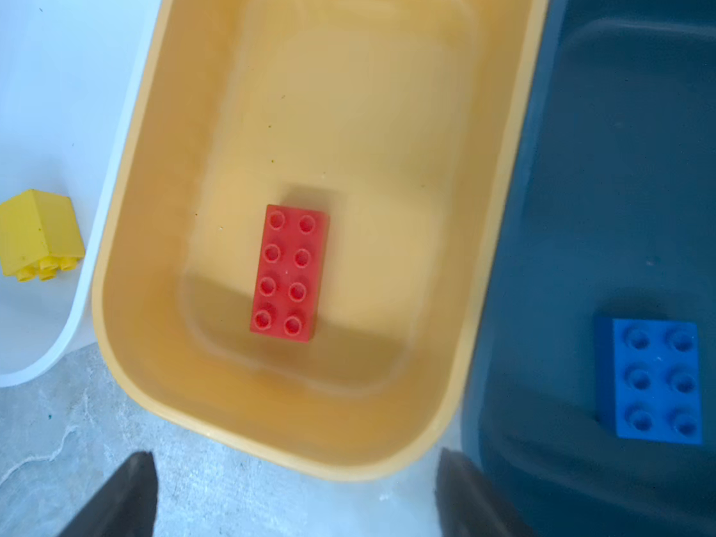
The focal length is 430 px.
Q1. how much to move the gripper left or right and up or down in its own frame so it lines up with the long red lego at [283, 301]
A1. 0.5 cm to the left / 4.3 cm down

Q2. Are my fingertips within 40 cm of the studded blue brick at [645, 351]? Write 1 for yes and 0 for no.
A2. 1

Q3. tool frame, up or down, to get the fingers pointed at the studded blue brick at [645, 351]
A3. Down

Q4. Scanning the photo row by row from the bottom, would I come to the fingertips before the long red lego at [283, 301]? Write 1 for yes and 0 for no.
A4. 1

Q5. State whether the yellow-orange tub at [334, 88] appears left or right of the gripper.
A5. Right

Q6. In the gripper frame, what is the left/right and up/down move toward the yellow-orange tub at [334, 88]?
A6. 2.4 cm to the right / 4.4 cm up

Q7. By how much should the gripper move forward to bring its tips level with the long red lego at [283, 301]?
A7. 12.1 cm

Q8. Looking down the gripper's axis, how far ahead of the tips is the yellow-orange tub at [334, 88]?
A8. 19.2 cm

